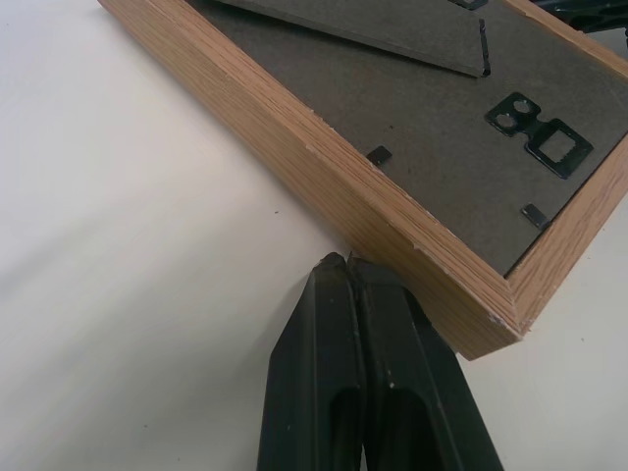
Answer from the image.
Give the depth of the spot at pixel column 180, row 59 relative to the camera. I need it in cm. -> 10.9
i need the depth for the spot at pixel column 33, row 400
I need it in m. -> 0.085
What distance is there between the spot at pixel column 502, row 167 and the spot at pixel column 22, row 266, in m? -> 0.129
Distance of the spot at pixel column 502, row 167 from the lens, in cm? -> 10.5
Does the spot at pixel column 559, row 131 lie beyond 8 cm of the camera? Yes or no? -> Yes
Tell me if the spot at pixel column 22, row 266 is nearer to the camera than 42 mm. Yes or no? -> No
